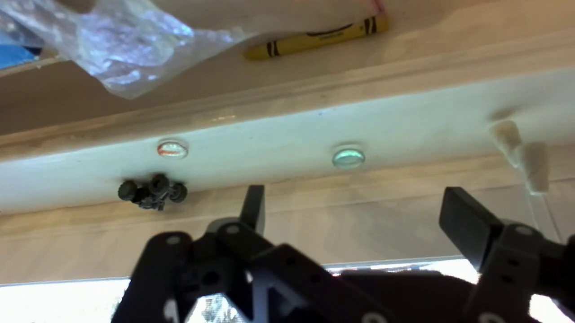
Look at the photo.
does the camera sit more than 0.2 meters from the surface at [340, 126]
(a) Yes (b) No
b

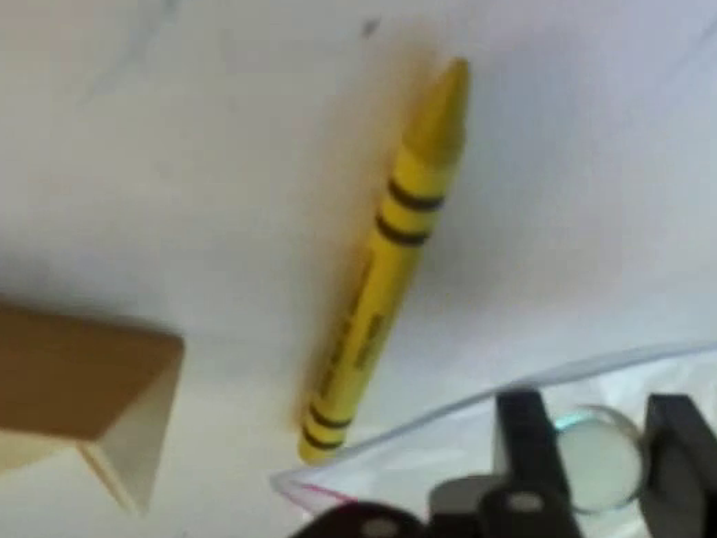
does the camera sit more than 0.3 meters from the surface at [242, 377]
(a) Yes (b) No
b

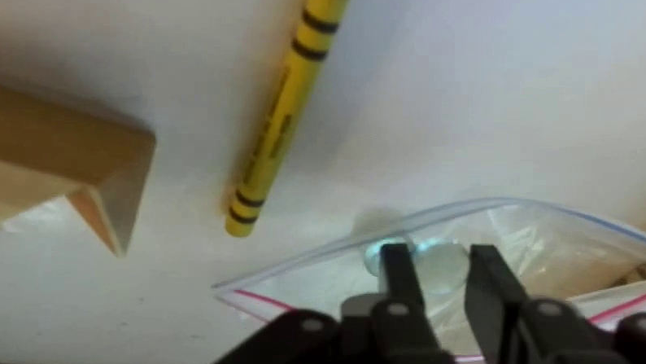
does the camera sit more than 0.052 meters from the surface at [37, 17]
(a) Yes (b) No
a

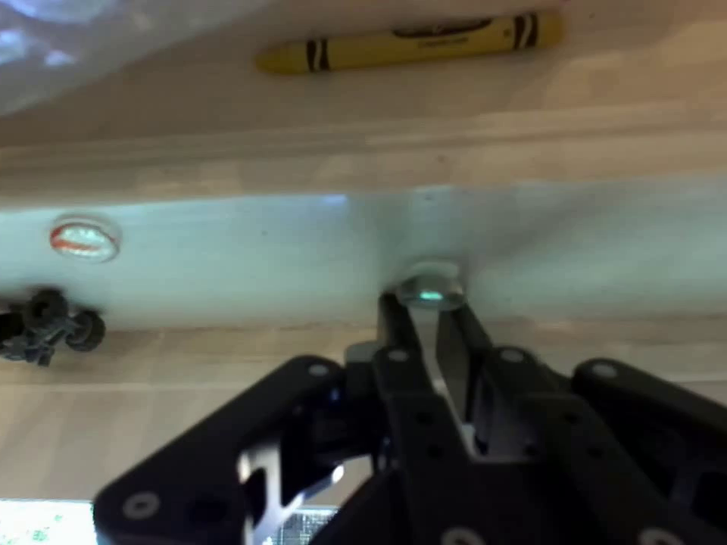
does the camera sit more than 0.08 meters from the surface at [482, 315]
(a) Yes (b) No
a

